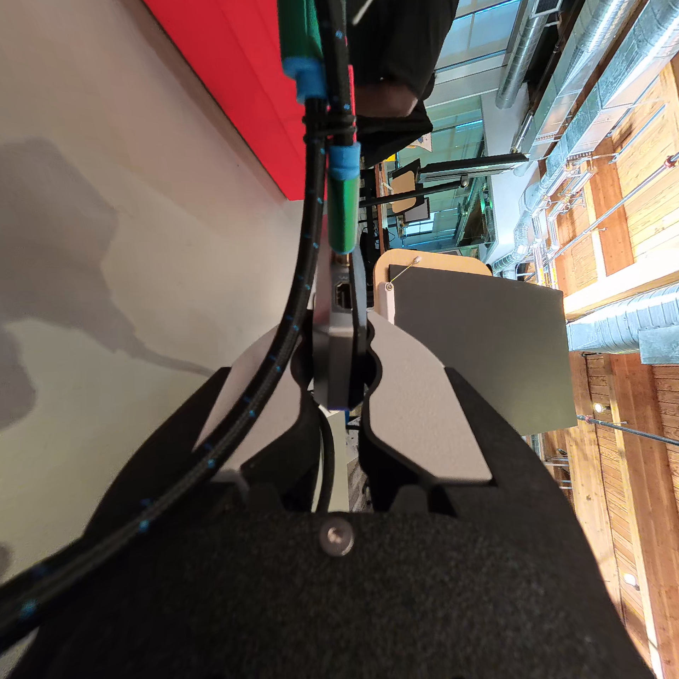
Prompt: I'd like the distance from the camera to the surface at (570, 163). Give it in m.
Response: 3.548

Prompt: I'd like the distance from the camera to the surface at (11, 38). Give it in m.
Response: 0.126

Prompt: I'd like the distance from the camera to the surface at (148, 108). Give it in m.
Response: 0.193

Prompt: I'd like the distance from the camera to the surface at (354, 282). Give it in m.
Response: 0.102

